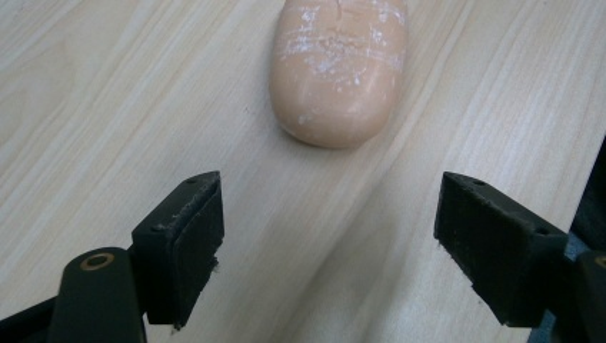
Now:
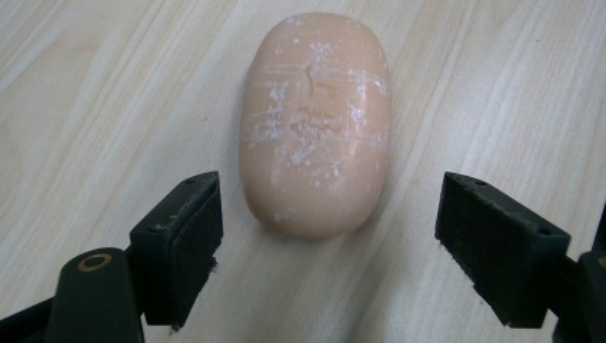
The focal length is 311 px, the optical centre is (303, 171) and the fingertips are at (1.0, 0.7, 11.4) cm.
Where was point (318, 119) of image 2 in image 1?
[344, 37]
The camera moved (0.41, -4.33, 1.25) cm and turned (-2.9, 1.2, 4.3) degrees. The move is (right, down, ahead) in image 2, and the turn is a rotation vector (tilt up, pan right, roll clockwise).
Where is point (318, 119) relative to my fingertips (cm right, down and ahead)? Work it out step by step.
Same point in image 1: (344, 37)
Lens distortion: small
With the camera's turn undone = (344, 37) rotated by (2.9, -1.2, -4.3) degrees = (327, 16)
Shift in y = 16 - 119 = -103 px
Pixels from centre = 16 - 171 = -155 px
Depth = (focal length * move down - pixels from centre * move ahead) / shift = (311 * (-4.33) - (-155) * 1.25) / (-103) = (-1346.63 - (-193.75)) / (-103) = -1152.88 / (-103) = 11.2 cm
Right of the camera = (x - centre x) * depth / focal length = (318 - 303) * 11.2 / 311 = 0.5 cm
Down from the camera = (y - centre y) * depth / focal length = (119 - 171) * 11.2 / 311 = -1.9 cm
Offset = (right, down, depth) - fingertips = (0.5, -1.9, 11.2) - (1.0, 0.7, 11.4) = (-0.5, -2.6, -0.2) cm
Between the fingers? no
